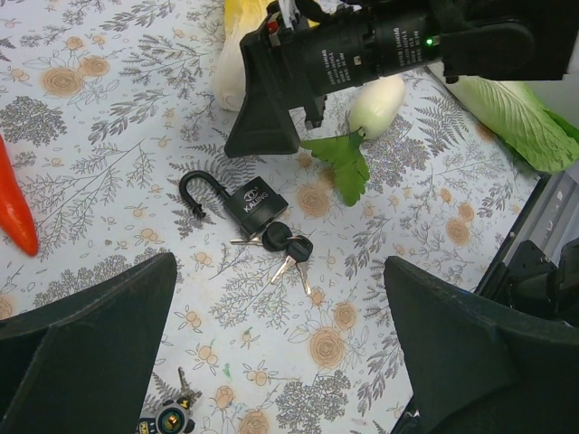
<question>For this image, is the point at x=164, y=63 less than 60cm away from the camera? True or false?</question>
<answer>true</answer>
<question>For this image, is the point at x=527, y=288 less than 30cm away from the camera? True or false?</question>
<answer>false</answer>
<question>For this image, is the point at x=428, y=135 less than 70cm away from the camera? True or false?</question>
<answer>true</answer>
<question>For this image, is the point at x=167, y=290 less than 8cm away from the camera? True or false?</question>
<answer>false</answer>
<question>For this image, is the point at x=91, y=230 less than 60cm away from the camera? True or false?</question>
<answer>true</answer>
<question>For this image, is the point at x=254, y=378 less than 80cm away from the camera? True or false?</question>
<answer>true</answer>
